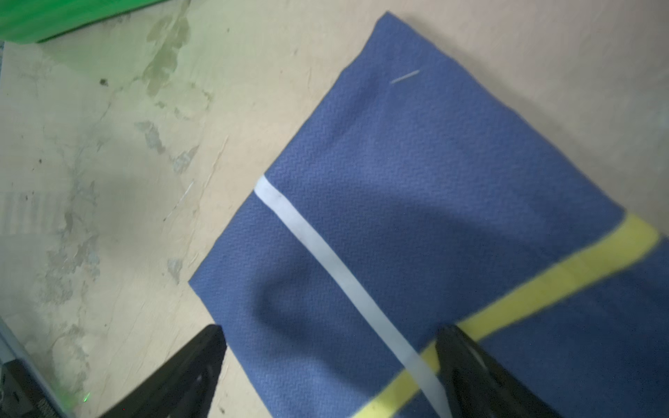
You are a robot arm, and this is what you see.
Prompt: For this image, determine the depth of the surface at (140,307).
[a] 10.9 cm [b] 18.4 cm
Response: b

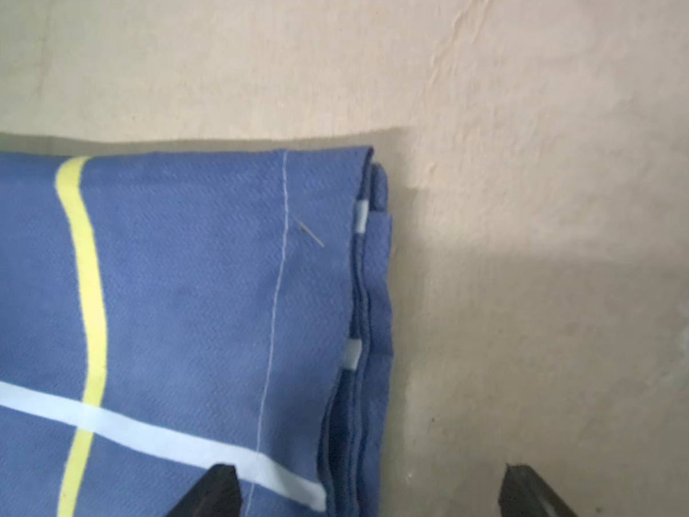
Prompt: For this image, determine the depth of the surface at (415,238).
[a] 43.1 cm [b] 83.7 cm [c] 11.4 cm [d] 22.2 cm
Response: c

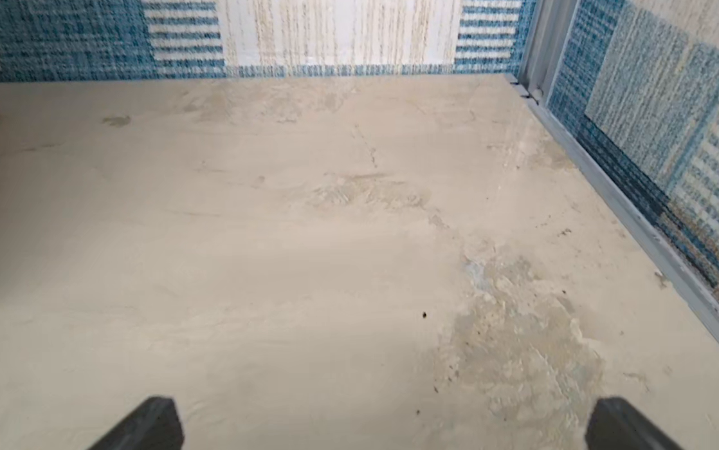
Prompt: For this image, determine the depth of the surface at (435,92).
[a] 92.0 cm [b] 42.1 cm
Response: b

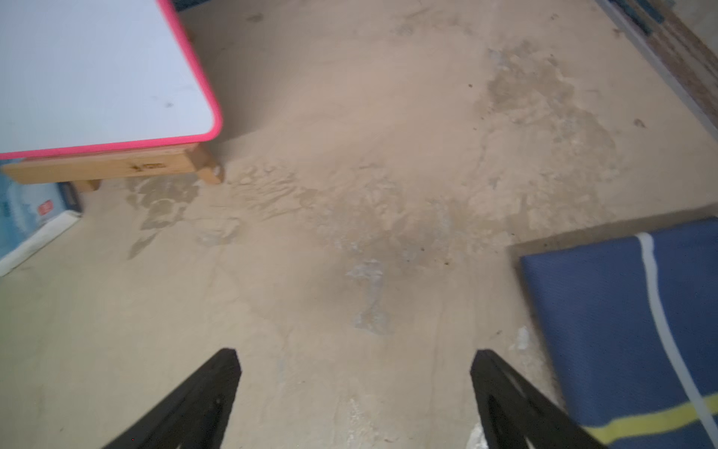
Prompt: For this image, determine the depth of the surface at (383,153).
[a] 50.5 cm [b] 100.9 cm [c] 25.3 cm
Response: c

